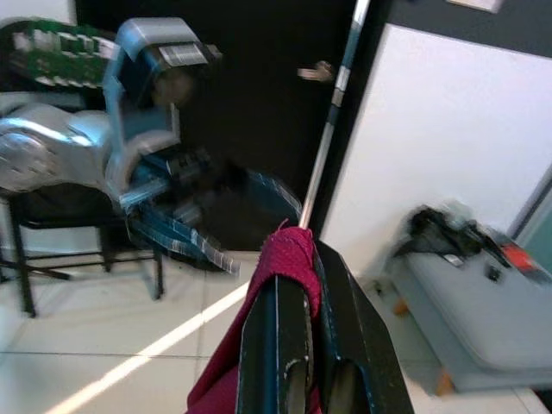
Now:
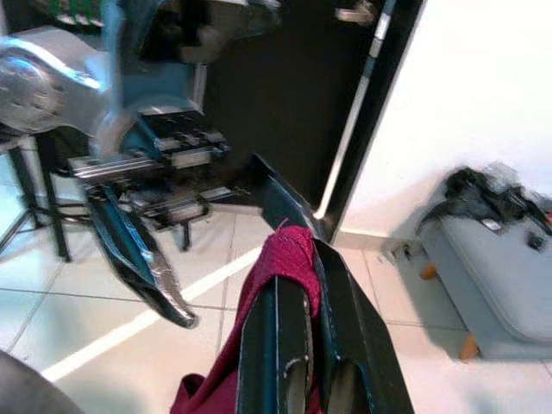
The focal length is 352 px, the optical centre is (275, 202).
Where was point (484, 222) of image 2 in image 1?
[446, 257]
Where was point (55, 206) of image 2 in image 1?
[23, 259]
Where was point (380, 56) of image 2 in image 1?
[342, 106]
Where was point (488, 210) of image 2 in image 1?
[449, 245]
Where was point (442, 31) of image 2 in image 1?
[394, 87]
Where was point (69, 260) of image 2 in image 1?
[35, 315]
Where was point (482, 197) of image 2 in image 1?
[443, 234]
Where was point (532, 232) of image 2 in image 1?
[490, 265]
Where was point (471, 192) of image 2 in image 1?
[432, 230]
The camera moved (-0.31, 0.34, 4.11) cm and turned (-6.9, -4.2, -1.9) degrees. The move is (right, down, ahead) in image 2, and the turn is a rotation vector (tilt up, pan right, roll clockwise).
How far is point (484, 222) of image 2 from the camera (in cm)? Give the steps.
Match in image 1: (446, 257)
Lens distortion: small
With the camera's turn undone = (446, 257) rotated by (6.9, 4.2, 1.9) degrees = (475, 222)
Disparity in x = 475 - 484 = -9 px, too small to triangulate
Depth by eye ≈ 107.7 cm
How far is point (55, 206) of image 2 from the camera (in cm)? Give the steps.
Match in image 1: (23, 259)
Lens distortion: small
With the camera's turn undone = (23, 259) rotated by (6.9, 4.2, 1.9) degrees = (62, 207)
Disparity in x = 62 - 55 = 7 px, too small to triangulate
Depth by eye ≈ 105.8 cm
